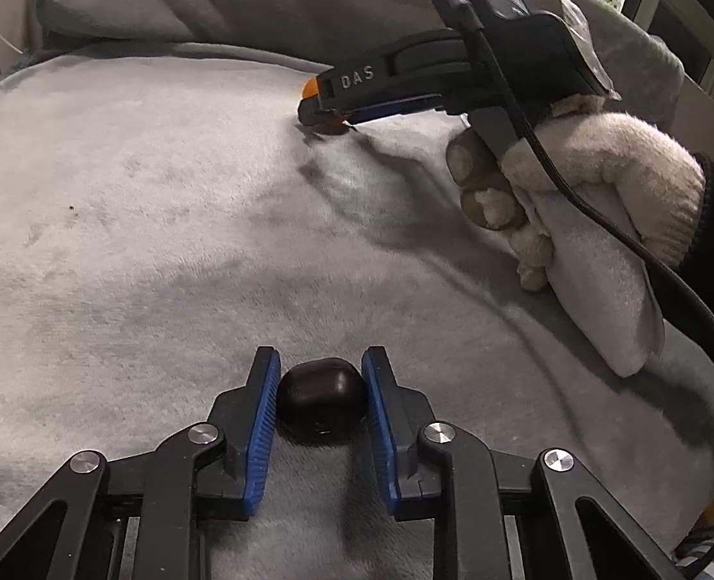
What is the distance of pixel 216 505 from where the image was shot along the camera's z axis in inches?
2.58

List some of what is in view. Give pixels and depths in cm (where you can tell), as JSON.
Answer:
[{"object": "mandarin", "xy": [310, 87]}, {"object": "grey plush cushion", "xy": [103, 228], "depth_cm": 14.9}]

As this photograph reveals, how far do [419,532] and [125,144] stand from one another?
24.0 centimetres

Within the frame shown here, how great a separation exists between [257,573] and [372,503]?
41 millimetres

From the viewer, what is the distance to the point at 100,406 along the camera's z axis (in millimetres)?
103

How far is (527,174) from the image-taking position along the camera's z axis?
0.492 feet

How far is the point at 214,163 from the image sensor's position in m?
0.202

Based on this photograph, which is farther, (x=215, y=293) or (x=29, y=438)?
(x=215, y=293)

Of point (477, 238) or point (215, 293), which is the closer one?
point (215, 293)

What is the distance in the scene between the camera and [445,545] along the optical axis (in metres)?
0.054

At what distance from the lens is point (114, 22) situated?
24.2 centimetres

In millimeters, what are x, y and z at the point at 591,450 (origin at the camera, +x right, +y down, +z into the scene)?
(103, 71, 140)

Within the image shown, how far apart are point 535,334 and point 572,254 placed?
0.043m

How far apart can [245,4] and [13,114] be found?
221mm

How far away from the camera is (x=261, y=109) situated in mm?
257

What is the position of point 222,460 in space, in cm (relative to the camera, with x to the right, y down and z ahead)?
(-2.7, 3.6, 7.4)

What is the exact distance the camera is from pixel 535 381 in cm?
15.9

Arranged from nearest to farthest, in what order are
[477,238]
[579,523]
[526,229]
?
[579,523] < [526,229] < [477,238]
